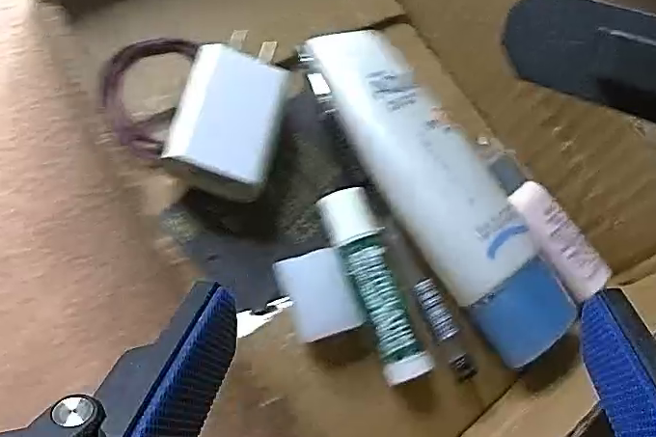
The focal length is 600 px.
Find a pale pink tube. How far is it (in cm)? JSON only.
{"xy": [561, 237], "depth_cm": 23.2}
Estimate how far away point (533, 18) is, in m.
0.11
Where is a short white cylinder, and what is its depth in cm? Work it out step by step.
Location: (320, 295)
Edges: (303, 256), (335, 335)
Size in pixels = √((335 − 303)² + (335 − 256)²) = 85 px
Physical size ≈ 2.9 cm
Distance from the camera = focal length × physical size / size in pixels = 600 × 2.9 / 85 = 20.5 cm
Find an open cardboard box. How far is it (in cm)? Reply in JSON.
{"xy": [610, 141], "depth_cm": 23.9}
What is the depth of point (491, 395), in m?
0.21
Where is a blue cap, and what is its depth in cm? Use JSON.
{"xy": [526, 315], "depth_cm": 20.0}
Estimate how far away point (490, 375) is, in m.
0.22
